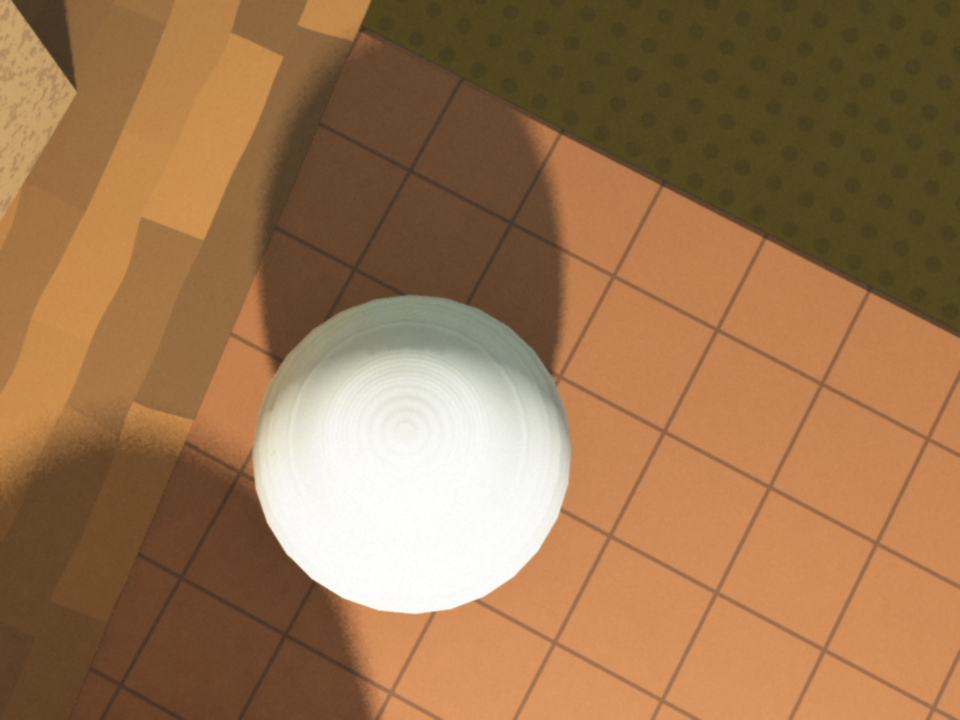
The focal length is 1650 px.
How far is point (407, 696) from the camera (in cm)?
31.7
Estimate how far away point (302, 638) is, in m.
0.32
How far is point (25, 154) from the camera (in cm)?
32.8
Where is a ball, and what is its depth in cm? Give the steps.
Location: (411, 454)
Opposite edges: (300, 565), (523, 342)
Apparent span = √((523 - 300)² + (565 - 342)²) = 315 px
Real span ≈ 5.5 cm
Distance = focal length × real span / apparent span = 1650 × 5.5 / 315 = 28.8 cm
